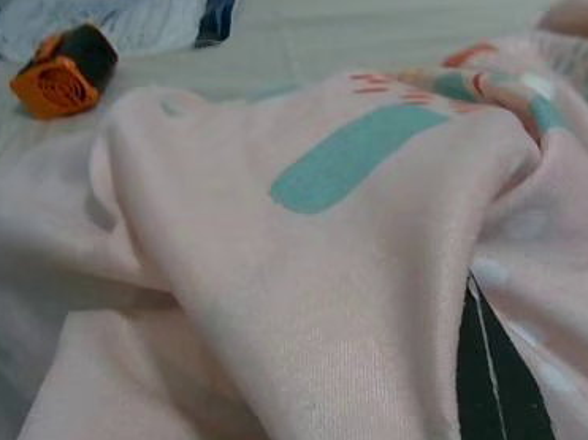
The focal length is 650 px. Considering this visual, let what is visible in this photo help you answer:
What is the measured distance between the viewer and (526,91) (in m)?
0.13

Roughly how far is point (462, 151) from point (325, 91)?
0.187 ft

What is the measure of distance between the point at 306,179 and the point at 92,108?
0.61 metres

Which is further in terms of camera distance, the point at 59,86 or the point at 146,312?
the point at 59,86

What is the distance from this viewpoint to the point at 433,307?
0.07m

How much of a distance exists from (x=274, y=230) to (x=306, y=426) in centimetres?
3.8

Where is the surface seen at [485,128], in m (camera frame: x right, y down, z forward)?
(0.032, -0.015, 0.104)

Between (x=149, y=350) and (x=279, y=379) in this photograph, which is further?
(x=149, y=350)

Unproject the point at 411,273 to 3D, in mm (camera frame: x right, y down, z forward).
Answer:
(14, 6, 79)

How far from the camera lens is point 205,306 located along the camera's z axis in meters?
0.09

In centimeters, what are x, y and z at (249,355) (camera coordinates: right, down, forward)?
(-0.5, 1.5, 7.6)

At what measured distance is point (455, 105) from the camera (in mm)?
128

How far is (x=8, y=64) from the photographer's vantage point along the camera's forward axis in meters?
0.79

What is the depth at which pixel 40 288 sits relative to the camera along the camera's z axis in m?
0.13

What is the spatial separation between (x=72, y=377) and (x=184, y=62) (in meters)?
0.64

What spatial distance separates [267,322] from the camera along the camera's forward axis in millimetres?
79

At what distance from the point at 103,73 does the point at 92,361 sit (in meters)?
0.63

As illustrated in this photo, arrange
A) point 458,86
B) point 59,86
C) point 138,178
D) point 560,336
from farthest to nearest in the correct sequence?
1. point 59,86
2. point 458,86
3. point 138,178
4. point 560,336

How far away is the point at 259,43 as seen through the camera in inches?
27.76

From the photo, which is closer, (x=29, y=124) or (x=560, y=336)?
(x=560, y=336)

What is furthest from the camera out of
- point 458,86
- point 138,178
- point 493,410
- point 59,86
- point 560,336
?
point 59,86

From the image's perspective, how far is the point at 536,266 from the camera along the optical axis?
10.1 centimetres

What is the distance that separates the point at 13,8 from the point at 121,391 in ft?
2.84
